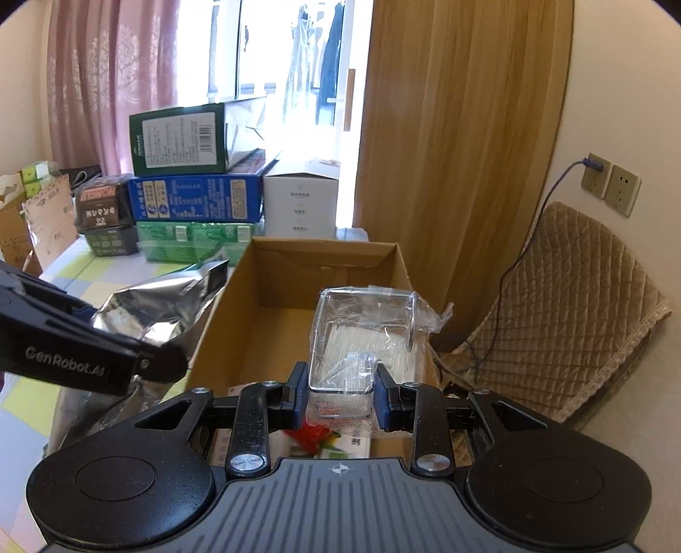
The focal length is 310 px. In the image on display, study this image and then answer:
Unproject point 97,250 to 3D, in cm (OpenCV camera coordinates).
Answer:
(-57.1, -10.4, 58.8)

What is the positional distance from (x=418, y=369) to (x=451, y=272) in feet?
2.523

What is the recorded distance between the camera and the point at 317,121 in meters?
1.834

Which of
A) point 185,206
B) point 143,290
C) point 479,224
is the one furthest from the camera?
point 479,224

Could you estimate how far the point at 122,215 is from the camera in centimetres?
55.0

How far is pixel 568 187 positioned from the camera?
23.27 inches

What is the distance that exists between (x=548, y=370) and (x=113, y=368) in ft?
2.344

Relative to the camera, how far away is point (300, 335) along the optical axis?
473mm

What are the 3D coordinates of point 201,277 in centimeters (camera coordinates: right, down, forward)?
(-7.7, -0.9, 16.6)

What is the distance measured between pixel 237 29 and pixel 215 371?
5.692 ft

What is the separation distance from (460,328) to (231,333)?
82.5 cm

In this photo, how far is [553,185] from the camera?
63.7cm

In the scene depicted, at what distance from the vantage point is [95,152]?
4.255 feet

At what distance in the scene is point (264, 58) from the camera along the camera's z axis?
5.018 feet

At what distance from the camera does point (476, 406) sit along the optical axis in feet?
0.261

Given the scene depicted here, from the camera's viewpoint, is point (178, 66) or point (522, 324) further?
point (178, 66)

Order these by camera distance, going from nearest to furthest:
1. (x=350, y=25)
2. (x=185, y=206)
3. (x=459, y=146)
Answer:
1. (x=185, y=206)
2. (x=459, y=146)
3. (x=350, y=25)

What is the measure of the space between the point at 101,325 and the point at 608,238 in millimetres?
721

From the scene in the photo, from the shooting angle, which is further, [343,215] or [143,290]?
[343,215]

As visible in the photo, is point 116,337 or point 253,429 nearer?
point 253,429

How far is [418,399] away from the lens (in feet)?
0.284

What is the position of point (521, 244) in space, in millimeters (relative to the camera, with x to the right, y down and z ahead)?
(524, -143, 804)

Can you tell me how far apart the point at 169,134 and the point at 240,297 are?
13.01 inches
